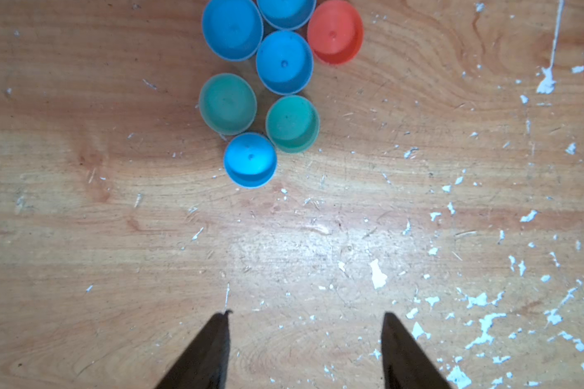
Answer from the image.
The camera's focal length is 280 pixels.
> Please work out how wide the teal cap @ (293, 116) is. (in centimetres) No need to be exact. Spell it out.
Three centimetres.
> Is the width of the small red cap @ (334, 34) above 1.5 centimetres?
Yes.
